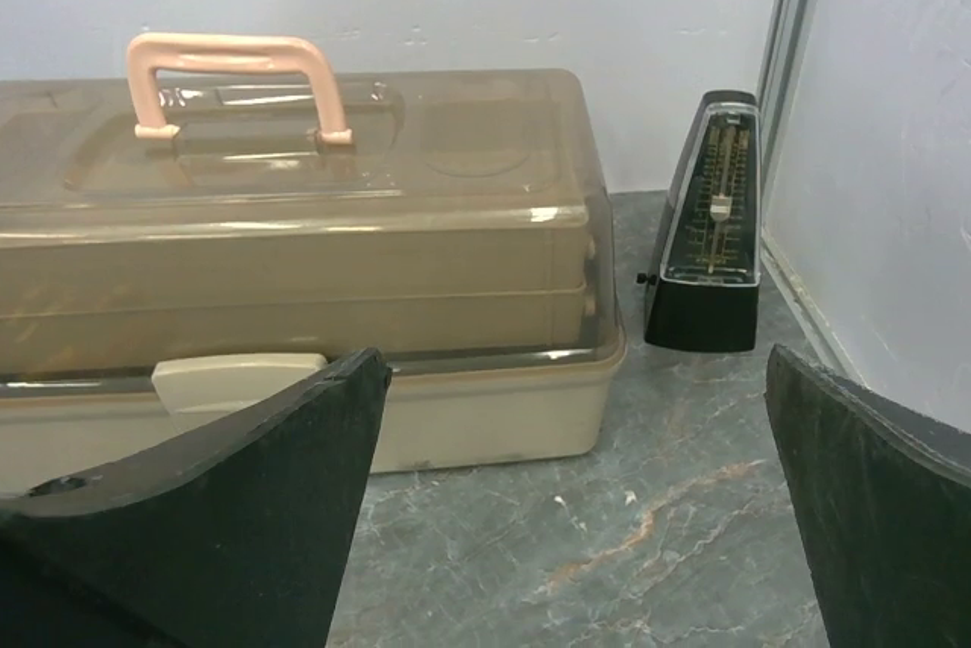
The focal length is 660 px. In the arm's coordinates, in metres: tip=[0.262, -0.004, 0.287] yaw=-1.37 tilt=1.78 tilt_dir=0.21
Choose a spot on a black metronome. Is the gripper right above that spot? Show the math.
Black metronome: at (707, 223)
Where the gripper would land: (571, 539)
Error right in the image ~ 0.098 m
Error up in the image ~ 0.307 m
Image right, in the arm's axes = (cos(yaw), sin(yaw)) = (cos(-1.37), sin(-1.37)) = (0.199, -0.980)
Image up, in the arm's axes = (-sin(yaw), cos(yaw)) = (0.980, 0.199)
Move = error right * image right + error up * image up = 0.098 * (0.199, -0.980) + 0.307 * (0.980, 0.199) = (0.320, -0.035) m
New position = tip + move = (0.262, -0.004) + (0.320, -0.035) = (0.582, -0.039) m
Length of the move = sqrt(0.320**2 + (-0.035)**2) = 0.322 m
Lined up (within 0.02 m)? 0.322 >= 0.02, so no
